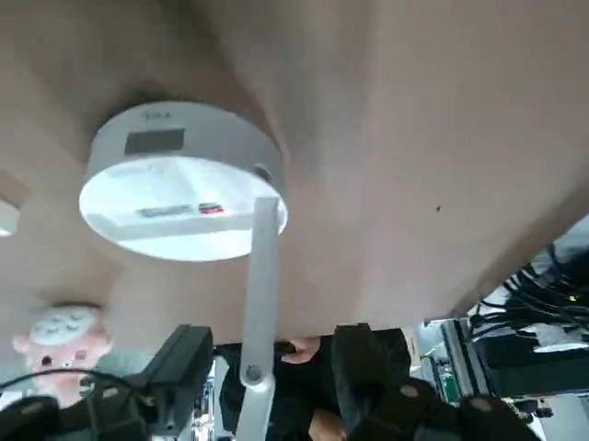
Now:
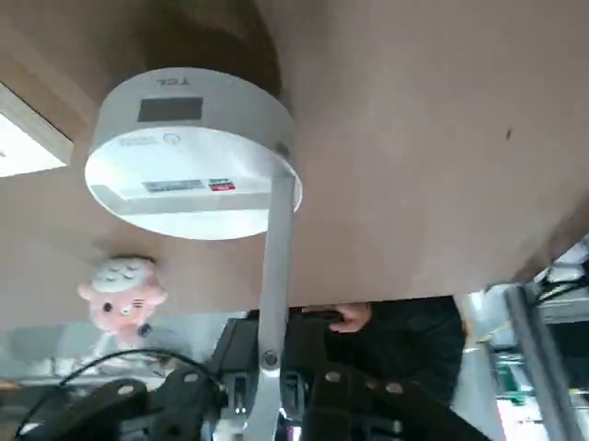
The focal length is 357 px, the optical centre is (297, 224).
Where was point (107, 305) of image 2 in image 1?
[46, 358]
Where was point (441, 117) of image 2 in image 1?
[380, 195]
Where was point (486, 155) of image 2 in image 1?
[420, 223]
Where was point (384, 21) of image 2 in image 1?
[328, 126]
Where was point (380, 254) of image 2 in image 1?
[328, 297]
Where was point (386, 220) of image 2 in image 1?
[334, 270]
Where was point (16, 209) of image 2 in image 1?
out of view
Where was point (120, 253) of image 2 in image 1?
[63, 301]
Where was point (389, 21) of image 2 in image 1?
[333, 127]
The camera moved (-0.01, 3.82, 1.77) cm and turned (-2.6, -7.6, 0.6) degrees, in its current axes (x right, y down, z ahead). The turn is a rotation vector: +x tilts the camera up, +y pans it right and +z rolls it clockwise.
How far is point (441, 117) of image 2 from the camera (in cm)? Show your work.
Match in image 1: (380, 195)
Lens distortion: small
Without the rotation = (380, 195) rotated by (2.6, 7.6, -0.6) degrees = (432, 176)
Shift in y = 176 − 117 = 59 px
Pixels from centre = 176 − 224 = -48 px
Depth = (focal length × move down − pixels from centre × move ahead) ÷ shift = (357 × 3.82 − (-48) × 1.77) ÷ 59 = (1363.74 − (-84.96)) ÷ 59 = 1448.7 ÷ 59 = 24.6 cm
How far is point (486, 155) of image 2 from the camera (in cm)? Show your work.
Match in image 1: (420, 223)
Lens distortion: small
Without the rotation = (420, 223) rotated by (2.6, 7.6, -0.6) degrees = (476, 205)
Shift in y = 205 − 155 = 50 px
Pixels from centre = 205 − 224 = -19 px
Depth = (focal length × move down − pixels from centre × move ahead) ÷ shift = (357 × 3.82 − (-19) × 1.77) ÷ 50 = (1363.74 − (-33.63)) ÷ 50 = 1397.37 ÷ 50 = 27.9 cm
